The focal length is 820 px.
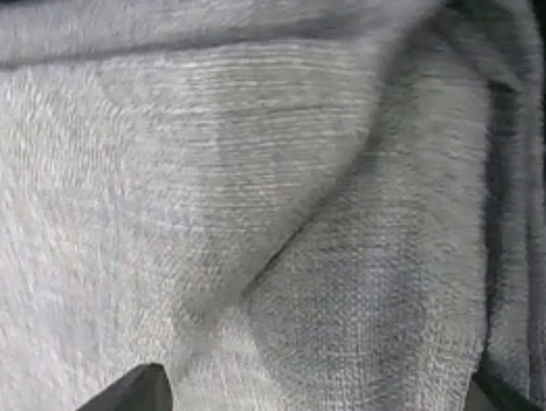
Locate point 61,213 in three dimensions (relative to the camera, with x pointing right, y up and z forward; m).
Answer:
(-0.048, -0.002, 0.189)

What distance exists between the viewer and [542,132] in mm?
121

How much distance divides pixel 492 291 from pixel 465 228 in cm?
1.2

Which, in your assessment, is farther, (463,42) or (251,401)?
(251,401)

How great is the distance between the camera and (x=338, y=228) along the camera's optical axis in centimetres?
14.6

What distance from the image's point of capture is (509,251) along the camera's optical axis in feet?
0.43

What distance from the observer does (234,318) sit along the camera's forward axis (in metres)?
0.17

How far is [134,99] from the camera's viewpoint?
16.1 centimetres

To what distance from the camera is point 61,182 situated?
18.4 cm

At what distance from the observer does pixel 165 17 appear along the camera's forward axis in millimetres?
153

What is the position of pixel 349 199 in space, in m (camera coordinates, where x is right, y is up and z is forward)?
(0.013, 0.001, 0.143)

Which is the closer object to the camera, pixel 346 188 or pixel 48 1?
pixel 346 188

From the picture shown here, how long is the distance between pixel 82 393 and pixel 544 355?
0.423 ft

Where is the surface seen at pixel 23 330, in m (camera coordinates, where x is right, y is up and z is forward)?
(-0.067, -0.034, 0.221)

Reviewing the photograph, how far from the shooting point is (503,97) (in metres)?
0.12

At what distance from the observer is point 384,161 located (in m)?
0.14

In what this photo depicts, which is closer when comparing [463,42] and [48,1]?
[463,42]

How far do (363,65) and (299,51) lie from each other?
1.2 centimetres

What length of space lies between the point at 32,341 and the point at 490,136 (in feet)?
0.47

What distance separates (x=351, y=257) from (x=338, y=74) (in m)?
0.03
